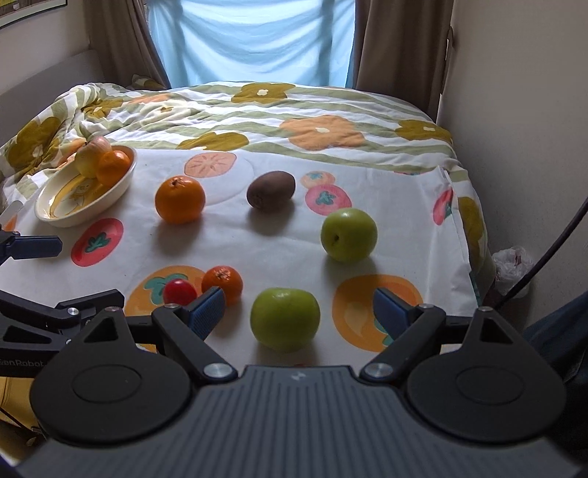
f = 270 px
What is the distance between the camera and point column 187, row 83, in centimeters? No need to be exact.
About 154 centimeters.

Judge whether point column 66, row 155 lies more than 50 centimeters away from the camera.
Yes

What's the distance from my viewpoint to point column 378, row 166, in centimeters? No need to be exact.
Estimated at 75 centimeters.

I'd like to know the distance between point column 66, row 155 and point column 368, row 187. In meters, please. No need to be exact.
1.16 meters

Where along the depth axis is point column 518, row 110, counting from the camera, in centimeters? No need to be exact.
Looks like 60 centimeters.

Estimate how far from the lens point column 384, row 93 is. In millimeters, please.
The camera is 1328 millimeters from point column 384, row 93.

